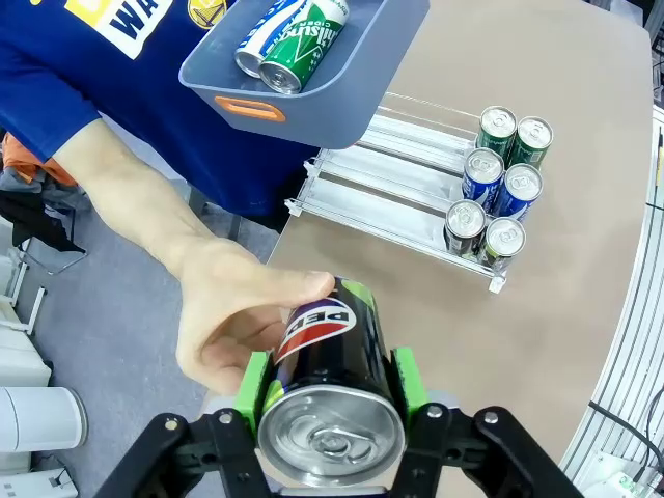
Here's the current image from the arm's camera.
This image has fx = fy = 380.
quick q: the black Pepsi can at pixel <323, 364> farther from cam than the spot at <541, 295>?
No

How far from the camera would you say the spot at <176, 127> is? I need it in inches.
It's 19.8 in away.

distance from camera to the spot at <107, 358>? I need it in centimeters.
I'd say 176.0 cm.

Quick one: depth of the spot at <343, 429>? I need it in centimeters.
About 12.5 cm.

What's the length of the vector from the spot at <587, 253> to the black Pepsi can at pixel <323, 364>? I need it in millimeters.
Somewhere around 563 mm.

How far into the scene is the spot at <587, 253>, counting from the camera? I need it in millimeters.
It's about 509 mm away.

